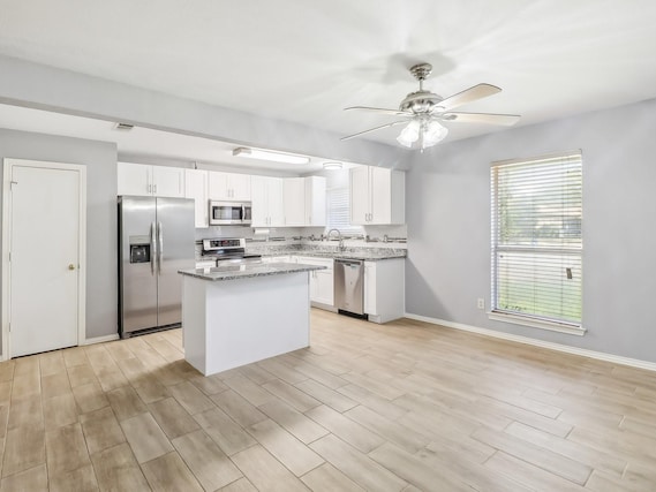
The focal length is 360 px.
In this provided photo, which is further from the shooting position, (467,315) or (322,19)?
(467,315)

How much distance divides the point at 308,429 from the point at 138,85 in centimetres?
285

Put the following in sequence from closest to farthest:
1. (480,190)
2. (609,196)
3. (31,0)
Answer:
(31,0) < (609,196) < (480,190)

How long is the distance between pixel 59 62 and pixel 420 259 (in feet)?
14.7

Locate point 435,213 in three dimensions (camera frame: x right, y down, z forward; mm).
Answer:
(1493, -449, 5065)

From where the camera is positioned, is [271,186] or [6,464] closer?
[6,464]

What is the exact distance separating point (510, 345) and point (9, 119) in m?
5.70

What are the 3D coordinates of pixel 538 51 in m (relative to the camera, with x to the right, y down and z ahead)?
(1.39, -1.28, 2.40)

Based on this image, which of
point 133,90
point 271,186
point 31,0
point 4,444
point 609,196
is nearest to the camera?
point 31,0

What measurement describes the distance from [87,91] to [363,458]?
3.10 meters

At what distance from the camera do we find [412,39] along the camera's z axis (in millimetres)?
2219

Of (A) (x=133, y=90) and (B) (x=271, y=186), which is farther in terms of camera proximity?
(B) (x=271, y=186)

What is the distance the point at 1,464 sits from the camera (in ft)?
6.72

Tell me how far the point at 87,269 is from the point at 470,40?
451 centimetres

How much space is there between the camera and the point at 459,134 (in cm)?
448

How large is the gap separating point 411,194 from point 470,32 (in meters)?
3.26

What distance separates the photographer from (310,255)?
6.13m

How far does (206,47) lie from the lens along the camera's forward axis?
2294 mm

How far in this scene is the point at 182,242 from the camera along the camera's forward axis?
4.91m

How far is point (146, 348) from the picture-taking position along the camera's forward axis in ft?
13.4

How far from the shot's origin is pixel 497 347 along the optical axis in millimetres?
4078

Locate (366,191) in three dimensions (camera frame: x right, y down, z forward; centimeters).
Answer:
(58, -83, 558)

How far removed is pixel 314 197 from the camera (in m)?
6.57
